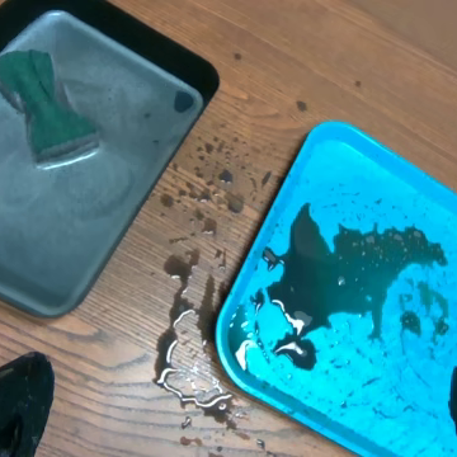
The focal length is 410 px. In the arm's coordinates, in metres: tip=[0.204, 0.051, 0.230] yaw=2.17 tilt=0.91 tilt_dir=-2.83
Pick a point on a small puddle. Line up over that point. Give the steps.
Small puddle: pixel (193, 362)
Going straight down, the gripper lands at: (136, 394)
Gap right in the image ≈ 0.041 m
Gap up in the image ≈ 0.025 m
Image right, in the arm's axes = (cos(yaw), sin(yaw)) = (cos(2.17), sin(2.17)) = (-0.564, 0.826)
Image up, in the arm's axes = (-sin(yaw), cos(yaw)) = (-0.826, -0.564)
Move = gap right * image right + gap up * image up = 0.041 * (-0.564, 0.826) + 0.025 * (-0.826, -0.564) = (-0.044, 0.020) m
Goal = tip + move = (0.204, 0.051) + (-0.044, 0.020) = (0.160, 0.071) m
Distance to move = sqrt((-0.044)^2 + 0.020^2) = 0.048 m
Lined up to begin with (within 0.02 m)? 0.048 >= 0.02, so no
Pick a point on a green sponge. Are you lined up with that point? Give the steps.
Green sponge: pixel (41, 107)
Going straight down, the gripper lands at: (136, 394)
Gap right in the image ≈ -0.107 m
Gap up in the image ≈ 0.224 m
Image right, in the arm's axes = (cos(yaw), sin(yaw)) = (cos(2.17), sin(2.17)) = (-0.564, 0.826)
Image up, in the arm's axes = (-sin(yaw), cos(yaw)) = (-0.826, -0.564)
Move = gap right * image right + gap up * image up = -0.107 * (-0.564, 0.826) + 0.224 * (-0.826, -0.564) = (-0.125, -0.215) m
Goal = tip + move = (0.204, 0.051) + (-0.125, -0.215) = (0.079, -0.164) m
Distance to move = sqrt((-0.125)^2 + (-0.215)^2) = 0.249 m
Lined up (within 0.02 m)? 0.249 >= 0.02, so no
